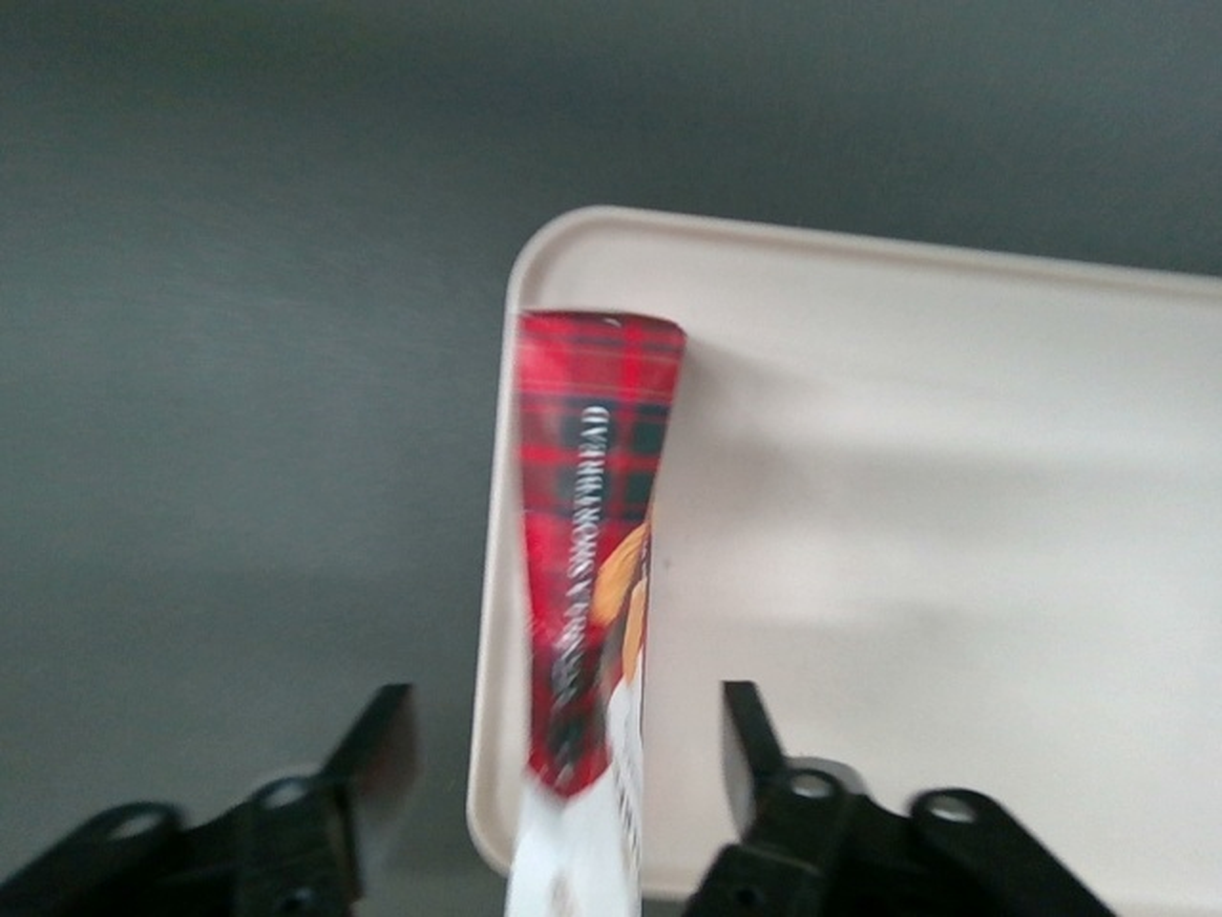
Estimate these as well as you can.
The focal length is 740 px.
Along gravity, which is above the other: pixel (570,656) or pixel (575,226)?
pixel (570,656)
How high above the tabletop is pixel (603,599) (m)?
0.107
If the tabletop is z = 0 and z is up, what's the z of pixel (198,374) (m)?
0.000
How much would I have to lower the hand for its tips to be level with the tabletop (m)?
0.129
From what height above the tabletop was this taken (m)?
0.283
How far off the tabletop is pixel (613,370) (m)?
0.108
